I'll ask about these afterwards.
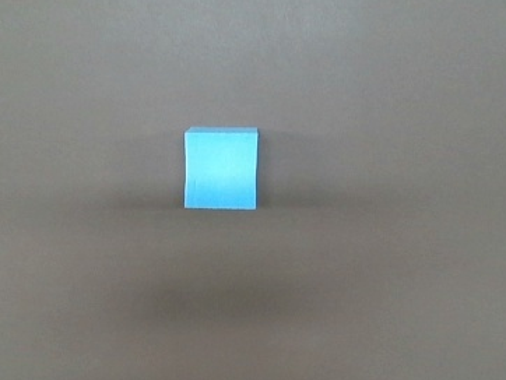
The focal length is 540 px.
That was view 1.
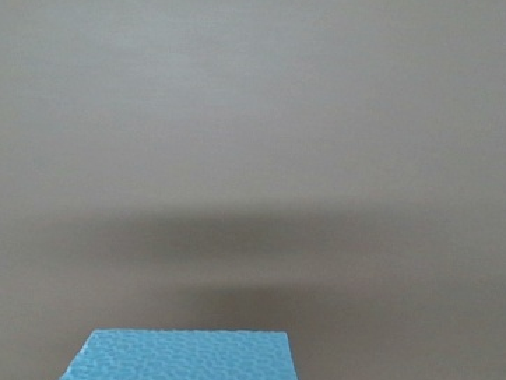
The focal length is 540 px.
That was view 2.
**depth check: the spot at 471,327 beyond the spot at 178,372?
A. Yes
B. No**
A

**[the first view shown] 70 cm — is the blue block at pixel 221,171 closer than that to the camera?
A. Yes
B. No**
A

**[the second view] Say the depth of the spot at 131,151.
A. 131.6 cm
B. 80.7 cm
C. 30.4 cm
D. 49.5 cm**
C

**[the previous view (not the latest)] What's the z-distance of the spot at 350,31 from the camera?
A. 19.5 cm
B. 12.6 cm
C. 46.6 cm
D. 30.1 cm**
C

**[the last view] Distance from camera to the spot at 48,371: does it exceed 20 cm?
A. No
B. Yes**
B

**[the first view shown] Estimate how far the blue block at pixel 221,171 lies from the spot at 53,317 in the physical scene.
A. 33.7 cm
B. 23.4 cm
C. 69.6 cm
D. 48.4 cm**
B

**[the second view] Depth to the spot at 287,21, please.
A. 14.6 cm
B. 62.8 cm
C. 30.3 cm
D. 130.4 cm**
C

